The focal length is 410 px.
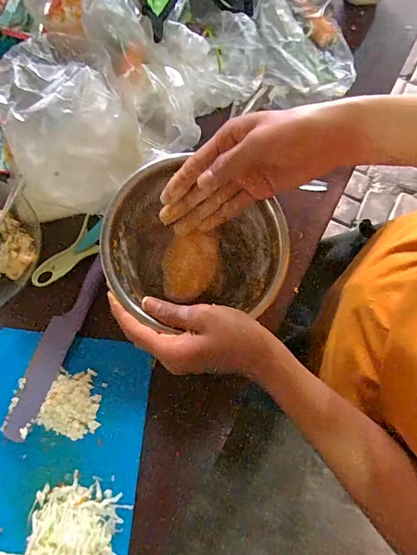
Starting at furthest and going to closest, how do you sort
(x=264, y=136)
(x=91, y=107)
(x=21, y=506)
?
(x=21, y=506), (x=91, y=107), (x=264, y=136)

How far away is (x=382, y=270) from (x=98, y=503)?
1.287ft

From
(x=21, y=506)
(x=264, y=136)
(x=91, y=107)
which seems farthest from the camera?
(x=21, y=506)

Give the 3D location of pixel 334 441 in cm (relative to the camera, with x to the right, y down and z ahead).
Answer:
(10.9, 14.2, 36.5)

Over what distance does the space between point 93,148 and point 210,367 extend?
25.5 centimetres

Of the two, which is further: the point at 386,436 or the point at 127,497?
the point at 127,497

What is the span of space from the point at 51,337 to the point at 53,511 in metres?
0.183

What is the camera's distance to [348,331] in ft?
1.475

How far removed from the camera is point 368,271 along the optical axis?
1.516 feet

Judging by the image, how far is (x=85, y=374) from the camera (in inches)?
18.43

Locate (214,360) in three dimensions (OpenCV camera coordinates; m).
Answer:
(0.004, 0.074, 0.371)

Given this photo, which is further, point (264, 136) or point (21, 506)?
point (21, 506)

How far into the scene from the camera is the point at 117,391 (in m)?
0.473

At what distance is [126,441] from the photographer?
0.459 m

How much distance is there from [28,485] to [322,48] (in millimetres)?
641

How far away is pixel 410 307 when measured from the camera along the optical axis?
0.372 meters

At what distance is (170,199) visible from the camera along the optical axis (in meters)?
0.377

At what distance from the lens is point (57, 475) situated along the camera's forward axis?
17.74 inches

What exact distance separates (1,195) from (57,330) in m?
0.184

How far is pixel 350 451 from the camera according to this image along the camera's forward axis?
0.361m

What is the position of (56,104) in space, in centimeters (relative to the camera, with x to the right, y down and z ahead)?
(-15.1, -17.1, 39.0)

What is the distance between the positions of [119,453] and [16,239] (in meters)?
0.276

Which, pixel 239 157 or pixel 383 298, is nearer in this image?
pixel 239 157
